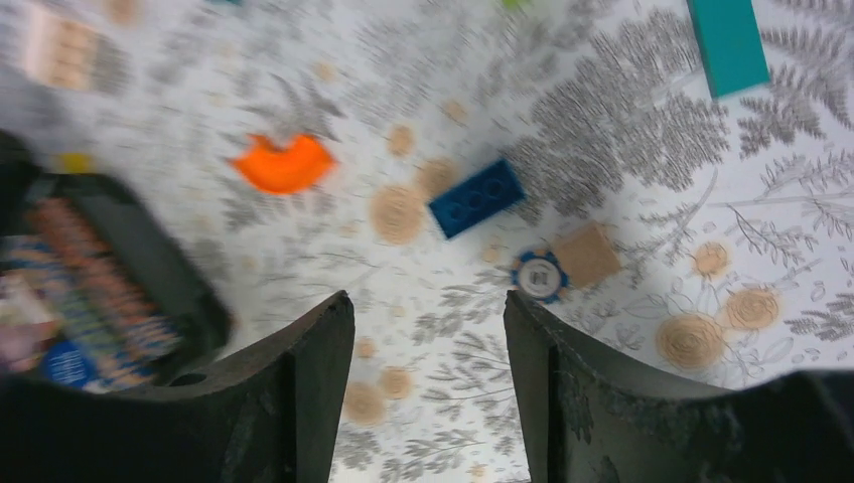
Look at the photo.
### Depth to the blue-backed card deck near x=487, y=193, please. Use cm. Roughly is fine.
The depth is 30 centimetres.

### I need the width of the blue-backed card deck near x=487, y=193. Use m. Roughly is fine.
Maybe 0.03 metres.

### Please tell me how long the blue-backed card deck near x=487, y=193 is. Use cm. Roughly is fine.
It's about 6 centimetres long.

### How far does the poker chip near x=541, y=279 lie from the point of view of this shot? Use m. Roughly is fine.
Somewhere near 0.31 metres.

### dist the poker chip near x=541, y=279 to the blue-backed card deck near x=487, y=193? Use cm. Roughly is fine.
They're about 7 centimetres apart.

